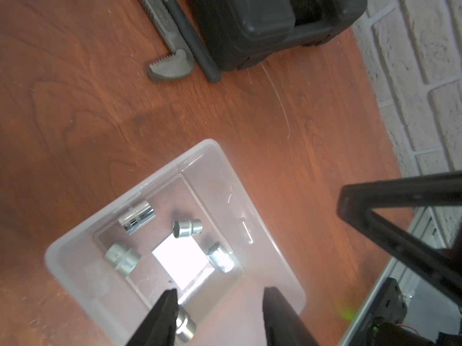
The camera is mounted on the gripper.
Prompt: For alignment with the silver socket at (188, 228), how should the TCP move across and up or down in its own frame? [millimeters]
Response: left by 33, down by 36

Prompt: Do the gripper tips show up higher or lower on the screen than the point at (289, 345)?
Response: higher

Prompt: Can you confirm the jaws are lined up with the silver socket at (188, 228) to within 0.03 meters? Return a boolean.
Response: false

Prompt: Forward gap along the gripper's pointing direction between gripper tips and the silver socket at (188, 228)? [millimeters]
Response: 91

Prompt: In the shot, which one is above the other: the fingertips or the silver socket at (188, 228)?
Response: the silver socket at (188, 228)

